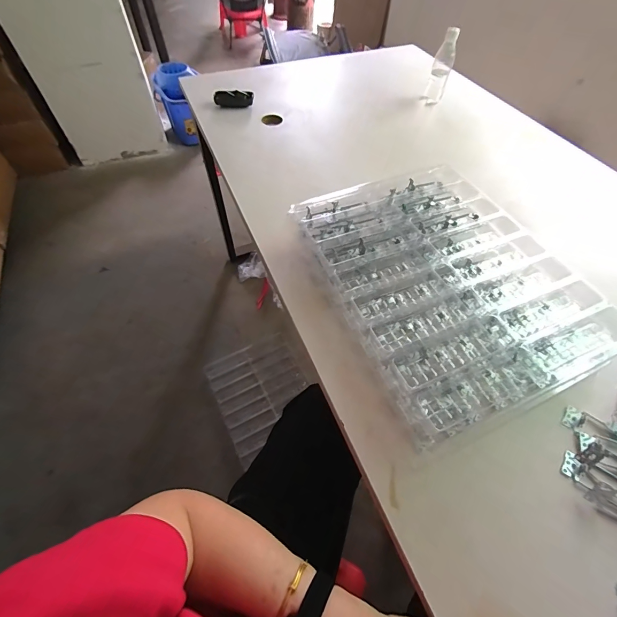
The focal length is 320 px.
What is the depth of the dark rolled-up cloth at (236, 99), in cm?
93.4
